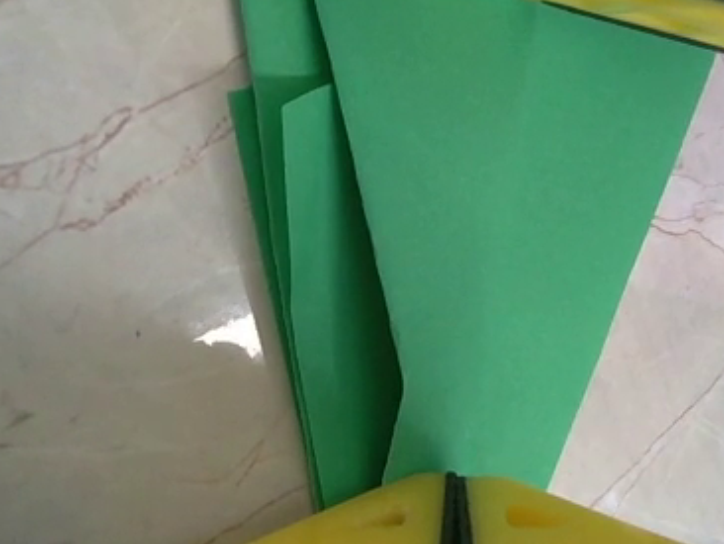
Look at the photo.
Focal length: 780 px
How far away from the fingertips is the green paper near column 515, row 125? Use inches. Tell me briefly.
The distance separating the green paper near column 515, row 125 from the fingertips is 1.9in.

